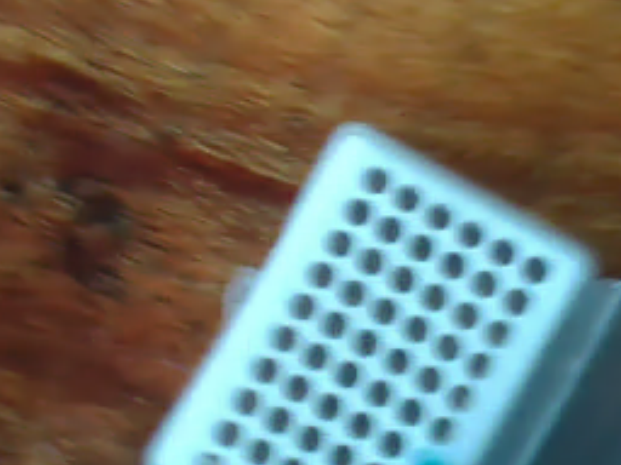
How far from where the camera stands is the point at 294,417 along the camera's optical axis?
0.314 m

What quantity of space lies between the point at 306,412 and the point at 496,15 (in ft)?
0.507

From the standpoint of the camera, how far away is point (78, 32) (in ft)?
1.236

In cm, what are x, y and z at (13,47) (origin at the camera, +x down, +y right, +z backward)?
(-6.5, -10.3, -37.7)

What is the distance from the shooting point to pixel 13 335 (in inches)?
14.68

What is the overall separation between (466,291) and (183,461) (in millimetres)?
95

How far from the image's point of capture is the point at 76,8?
1.237ft

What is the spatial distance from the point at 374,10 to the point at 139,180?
100 mm

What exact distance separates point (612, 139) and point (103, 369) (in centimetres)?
19.0

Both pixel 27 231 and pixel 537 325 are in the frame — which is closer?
pixel 537 325

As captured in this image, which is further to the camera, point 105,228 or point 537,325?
point 105,228

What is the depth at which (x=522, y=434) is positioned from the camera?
0.327 meters

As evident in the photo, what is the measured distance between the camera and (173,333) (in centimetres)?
37.3

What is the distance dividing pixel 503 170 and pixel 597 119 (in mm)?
36

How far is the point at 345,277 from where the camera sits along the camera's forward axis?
1.037ft

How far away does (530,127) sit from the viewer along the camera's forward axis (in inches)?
14.75

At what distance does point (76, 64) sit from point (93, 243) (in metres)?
0.063

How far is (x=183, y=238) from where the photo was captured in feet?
1.227

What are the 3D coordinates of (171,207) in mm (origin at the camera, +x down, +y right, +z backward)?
(-9, -48, -374)

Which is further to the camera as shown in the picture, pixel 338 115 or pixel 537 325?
pixel 338 115

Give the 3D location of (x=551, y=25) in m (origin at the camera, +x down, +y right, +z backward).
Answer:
(-0.071, 0.082, -0.376)
